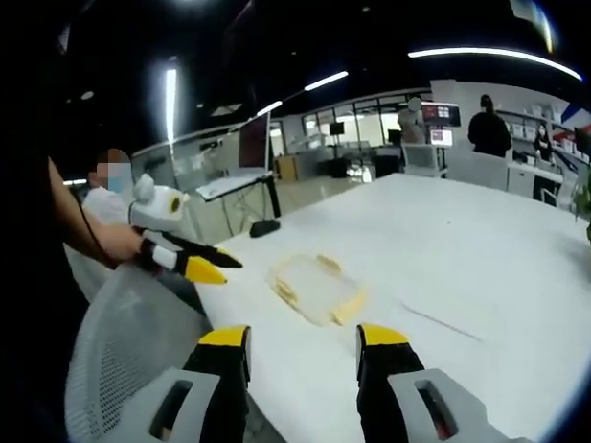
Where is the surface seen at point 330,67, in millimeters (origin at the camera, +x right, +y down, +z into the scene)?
(738, -3377, 3462)

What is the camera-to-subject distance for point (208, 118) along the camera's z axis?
4676 mm

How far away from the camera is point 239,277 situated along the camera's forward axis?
1.350 feet

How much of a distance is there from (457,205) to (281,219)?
63.9cm

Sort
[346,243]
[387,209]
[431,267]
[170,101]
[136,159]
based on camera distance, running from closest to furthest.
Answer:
[431,267] → [346,243] → [387,209] → [170,101] → [136,159]

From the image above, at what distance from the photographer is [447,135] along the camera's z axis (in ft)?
7.594

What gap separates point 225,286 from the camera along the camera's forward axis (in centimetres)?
39.0

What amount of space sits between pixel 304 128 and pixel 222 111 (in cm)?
241.3

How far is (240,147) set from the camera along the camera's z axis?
0.941 m

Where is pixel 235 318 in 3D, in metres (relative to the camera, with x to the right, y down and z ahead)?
(-0.101, 0.160, 0.300)

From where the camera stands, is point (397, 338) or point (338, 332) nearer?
point (397, 338)

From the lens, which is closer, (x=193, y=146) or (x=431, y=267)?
(x=431, y=267)

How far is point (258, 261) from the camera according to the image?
46.3 cm

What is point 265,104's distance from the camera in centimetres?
488.1

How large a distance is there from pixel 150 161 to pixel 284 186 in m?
3.949

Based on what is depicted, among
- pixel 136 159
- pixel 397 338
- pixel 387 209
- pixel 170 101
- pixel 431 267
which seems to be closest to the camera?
pixel 397 338

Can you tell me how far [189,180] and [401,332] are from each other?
5.884 meters

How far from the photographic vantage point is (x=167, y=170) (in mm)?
4745

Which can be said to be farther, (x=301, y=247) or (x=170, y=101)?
(x=170, y=101)

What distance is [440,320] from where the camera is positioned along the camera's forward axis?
208 mm

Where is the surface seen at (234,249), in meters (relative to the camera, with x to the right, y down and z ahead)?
(-0.170, 0.077, 0.541)

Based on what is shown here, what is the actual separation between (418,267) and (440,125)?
3195mm

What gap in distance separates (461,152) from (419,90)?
6.785 ft
